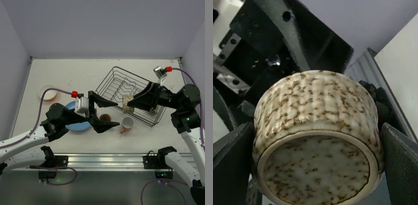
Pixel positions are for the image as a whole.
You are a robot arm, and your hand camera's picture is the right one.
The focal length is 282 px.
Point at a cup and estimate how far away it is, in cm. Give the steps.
Pixel: (317, 115)
Endpoints: (254, 140), (381, 140)
Span in the image = 381 − 254 = 127 px
Actual span ≈ 5.8 cm
Distance from the camera = focal length × actual span / span in the image = 282 × 5.8 / 127 = 12.9 cm
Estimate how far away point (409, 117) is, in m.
0.631
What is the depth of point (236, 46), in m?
0.264
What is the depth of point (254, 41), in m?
0.250
